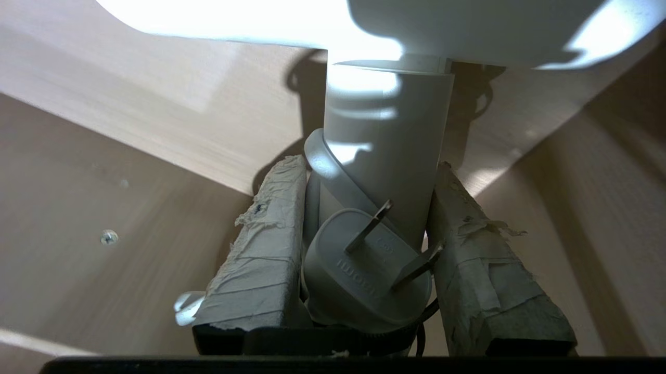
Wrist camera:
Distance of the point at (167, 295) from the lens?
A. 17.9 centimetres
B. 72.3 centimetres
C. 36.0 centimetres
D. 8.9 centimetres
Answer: A. 17.9 centimetres
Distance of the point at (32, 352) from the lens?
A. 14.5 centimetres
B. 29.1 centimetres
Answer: A. 14.5 centimetres
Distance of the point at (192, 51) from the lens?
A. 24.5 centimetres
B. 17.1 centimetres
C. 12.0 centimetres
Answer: B. 17.1 centimetres
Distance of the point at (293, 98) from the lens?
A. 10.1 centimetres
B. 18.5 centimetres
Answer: B. 18.5 centimetres
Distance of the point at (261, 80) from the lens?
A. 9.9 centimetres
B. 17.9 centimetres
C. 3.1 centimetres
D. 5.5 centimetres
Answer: B. 17.9 centimetres
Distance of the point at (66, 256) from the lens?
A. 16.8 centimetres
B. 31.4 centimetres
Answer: A. 16.8 centimetres
